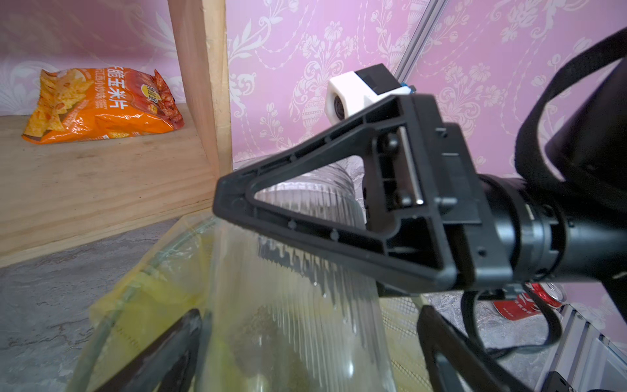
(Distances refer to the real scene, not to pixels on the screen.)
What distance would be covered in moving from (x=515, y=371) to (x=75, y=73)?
0.850 metres

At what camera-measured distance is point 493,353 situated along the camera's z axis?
13.52 inches

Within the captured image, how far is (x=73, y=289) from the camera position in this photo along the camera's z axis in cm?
35.4

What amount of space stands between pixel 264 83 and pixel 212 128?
346 mm

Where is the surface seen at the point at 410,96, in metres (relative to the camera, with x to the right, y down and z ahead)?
(0.037, -0.034, 0.083)

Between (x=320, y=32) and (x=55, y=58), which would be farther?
(x=320, y=32)

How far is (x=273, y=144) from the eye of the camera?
2.168ft

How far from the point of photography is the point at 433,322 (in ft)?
0.275

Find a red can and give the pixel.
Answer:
(528, 302)

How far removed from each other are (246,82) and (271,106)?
0.091 meters

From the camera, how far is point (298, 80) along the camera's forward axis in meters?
0.554

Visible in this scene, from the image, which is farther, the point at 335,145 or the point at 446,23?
the point at 446,23

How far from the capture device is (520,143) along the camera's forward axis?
11.2cm

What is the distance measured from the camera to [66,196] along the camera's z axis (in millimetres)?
226

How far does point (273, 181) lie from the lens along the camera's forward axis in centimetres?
8.8

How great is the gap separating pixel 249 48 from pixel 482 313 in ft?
2.398

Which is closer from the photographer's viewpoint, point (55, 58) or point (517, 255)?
point (517, 255)

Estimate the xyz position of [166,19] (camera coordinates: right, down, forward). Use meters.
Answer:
(-0.227, -0.255, 0.345)
